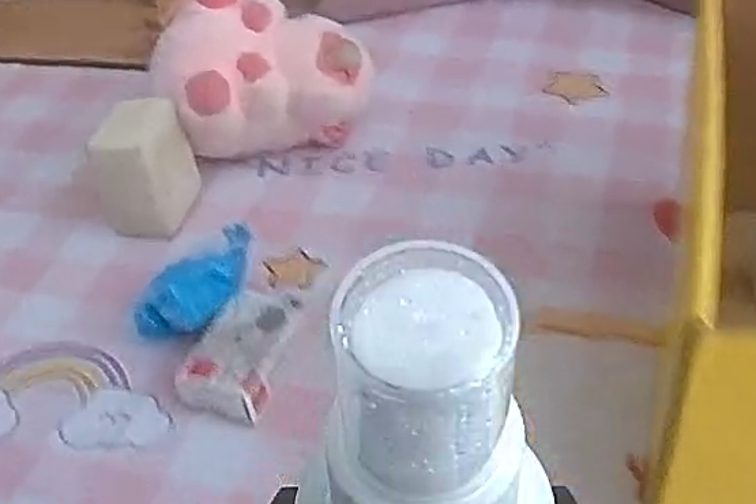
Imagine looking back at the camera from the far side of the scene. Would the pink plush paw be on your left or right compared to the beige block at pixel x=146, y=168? Left.
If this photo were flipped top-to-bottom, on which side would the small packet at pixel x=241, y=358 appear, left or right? Left.
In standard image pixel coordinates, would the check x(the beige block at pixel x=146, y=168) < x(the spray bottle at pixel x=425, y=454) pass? Yes.
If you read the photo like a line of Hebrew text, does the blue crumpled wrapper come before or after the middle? After.
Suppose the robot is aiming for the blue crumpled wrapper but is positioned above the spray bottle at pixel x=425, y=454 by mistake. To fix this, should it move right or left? Left.
